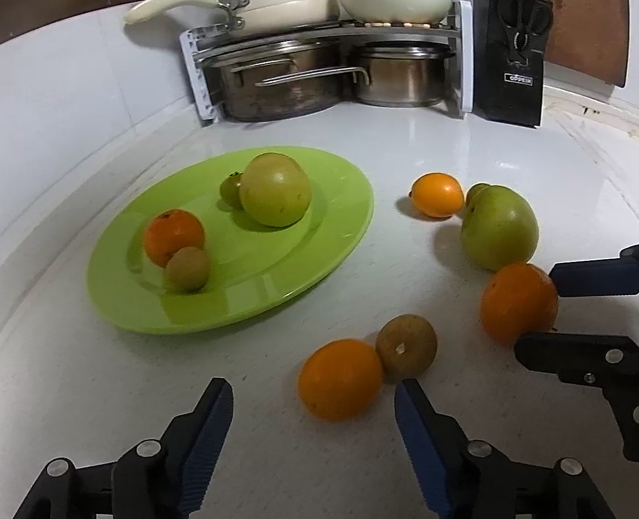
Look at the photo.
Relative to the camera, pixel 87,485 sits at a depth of 5 centimeters.
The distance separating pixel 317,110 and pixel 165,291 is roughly 38 centimeters.
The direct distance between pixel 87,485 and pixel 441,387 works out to 14 centimeters.
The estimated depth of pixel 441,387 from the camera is 13 centimeters.
